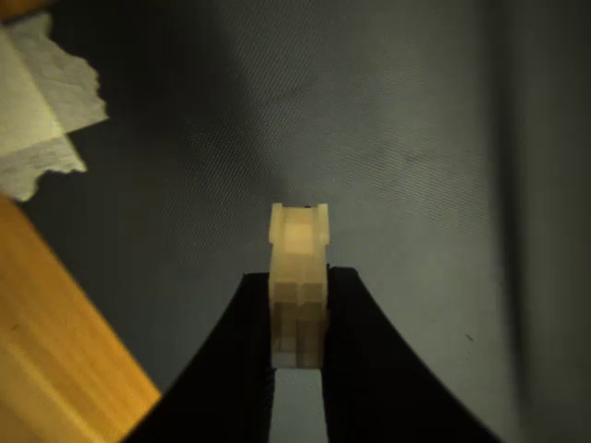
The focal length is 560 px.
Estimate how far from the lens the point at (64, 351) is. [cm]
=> 22.7 cm
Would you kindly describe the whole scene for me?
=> Two dark gripper fingers reach up from the bottom of the view and hold a small cream-coloured piece. Behind them is a dark grey, fabric-like surface with a fold or dark band towards the right. On the left are some torn pale tape and an orange-brown wooden piece.
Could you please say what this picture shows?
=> It shows a small, pale plastic piece held between two dark gripper fingers above a dark grey surface.
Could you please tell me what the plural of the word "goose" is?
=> It's "geese".
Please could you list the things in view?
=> I can see two dark gripper fingers, a small pale plastic piece, a grey surface, torn pale tape and orange-brown wood.
